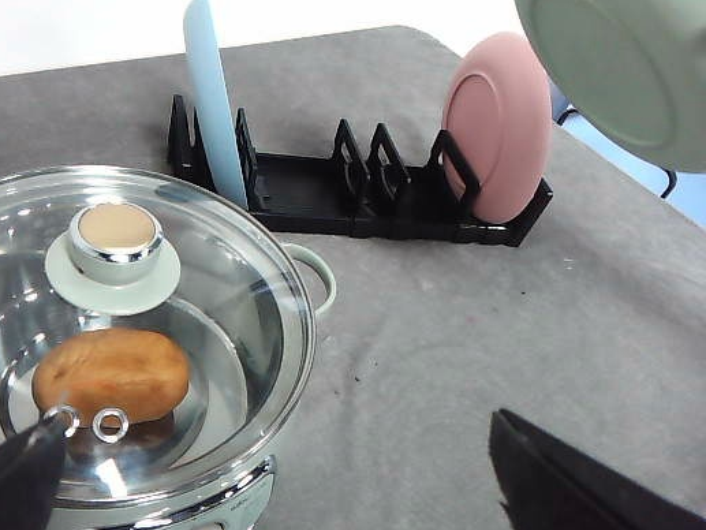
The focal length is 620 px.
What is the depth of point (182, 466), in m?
0.31
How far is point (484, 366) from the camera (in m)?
0.59
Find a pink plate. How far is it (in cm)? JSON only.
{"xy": [497, 107], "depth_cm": 61.5}
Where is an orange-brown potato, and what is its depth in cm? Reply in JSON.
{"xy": [134, 370], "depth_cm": 38.2}
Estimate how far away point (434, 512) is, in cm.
47.0
